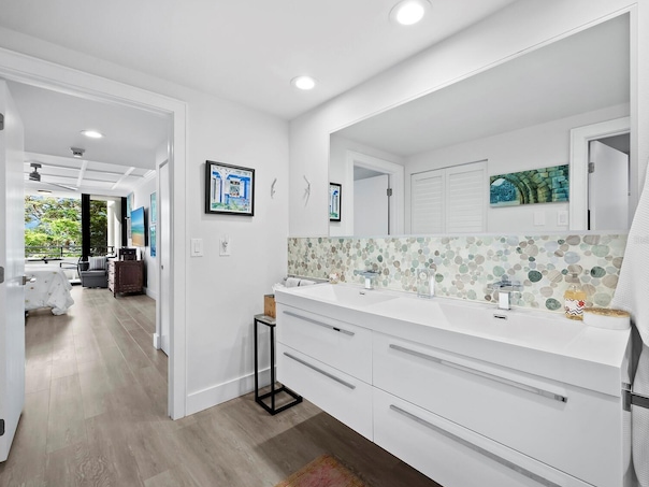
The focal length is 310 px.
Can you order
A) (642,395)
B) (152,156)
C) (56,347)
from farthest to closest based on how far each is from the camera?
(152,156), (56,347), (642,395)

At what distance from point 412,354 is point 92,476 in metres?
1.79

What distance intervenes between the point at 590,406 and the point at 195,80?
2515 millimetres

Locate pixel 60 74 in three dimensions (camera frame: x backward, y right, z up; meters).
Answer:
(-1.74, -1.44, 0.92)

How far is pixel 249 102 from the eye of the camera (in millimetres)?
2410

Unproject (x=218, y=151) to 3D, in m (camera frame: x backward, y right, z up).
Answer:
(-2.34, -0.78, 0.69)

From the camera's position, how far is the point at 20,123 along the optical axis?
215 centimetres

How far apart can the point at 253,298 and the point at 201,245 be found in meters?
0.60

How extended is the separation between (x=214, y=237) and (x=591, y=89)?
225cm

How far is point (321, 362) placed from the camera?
5.22 feet

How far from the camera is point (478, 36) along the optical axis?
58.8 inches

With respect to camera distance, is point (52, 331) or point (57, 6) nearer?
point (57, 6)

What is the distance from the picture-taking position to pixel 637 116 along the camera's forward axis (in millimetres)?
1081

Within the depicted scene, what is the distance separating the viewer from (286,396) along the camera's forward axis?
2.50m

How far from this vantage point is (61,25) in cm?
157

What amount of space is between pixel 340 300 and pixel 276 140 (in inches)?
58.2

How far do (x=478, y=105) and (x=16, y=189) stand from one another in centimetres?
276

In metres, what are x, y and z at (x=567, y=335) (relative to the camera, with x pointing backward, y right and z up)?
(-1.16, 0.91, -0.35)

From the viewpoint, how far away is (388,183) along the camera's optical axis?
77.3 inches

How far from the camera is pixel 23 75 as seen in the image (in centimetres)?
165

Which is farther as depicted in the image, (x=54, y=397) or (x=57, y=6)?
(x=54, y=397)

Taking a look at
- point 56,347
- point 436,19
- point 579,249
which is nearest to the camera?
point 579,249

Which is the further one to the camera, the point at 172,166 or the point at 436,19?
the point at 172,166
